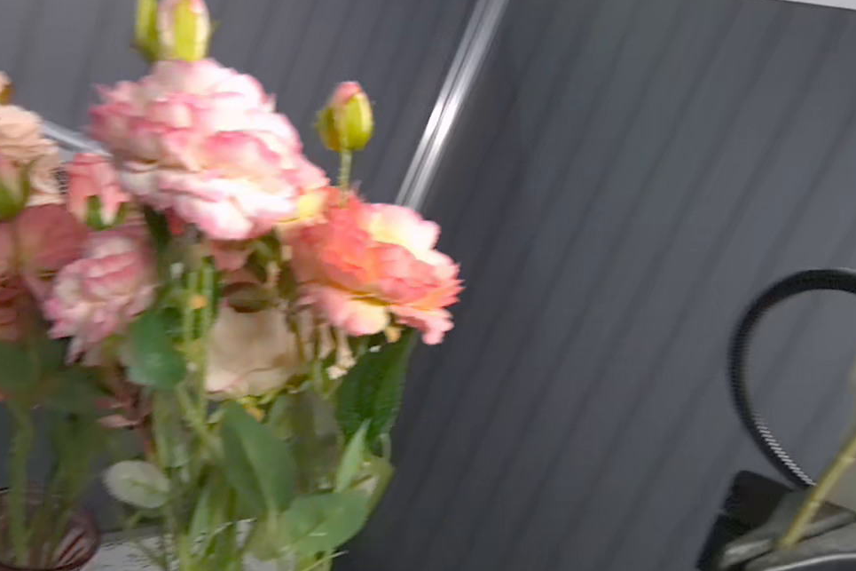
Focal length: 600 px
**Tell me how far into the scene the pale rose at pixel (x=377, y=279) sits, measured from the camera.**
Approximately 24.0 centimeters.

**Length of the pale rose at pixel (x=377, y=279) (longest side)?**
Around 7.7 centimeters long.

**I'm wondering whether the pale rose at pixel (x=377, y=279) is less wide than 6.9 centimeters. Answer yes or no.**
yes

